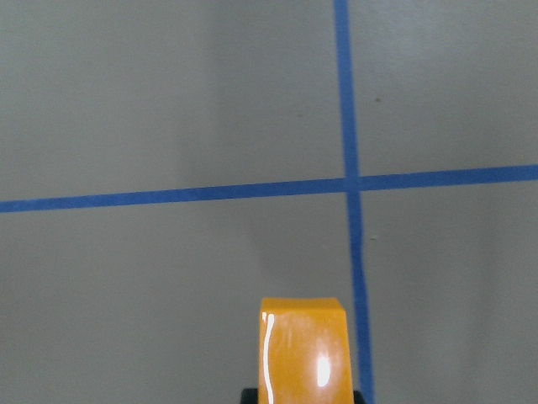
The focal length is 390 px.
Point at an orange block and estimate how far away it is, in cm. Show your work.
Location: (305, 364)
Endpoints: (259, 350), (349, 350)
Apparent span = 349 - 259 = 90 px
True span ~ 3.3 cm
Depth = focal length * true span / apparent span = 390 * 3.3 / 90 = 14.3 cm
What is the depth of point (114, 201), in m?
0.313
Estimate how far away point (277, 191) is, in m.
0.283
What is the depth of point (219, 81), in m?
0.294
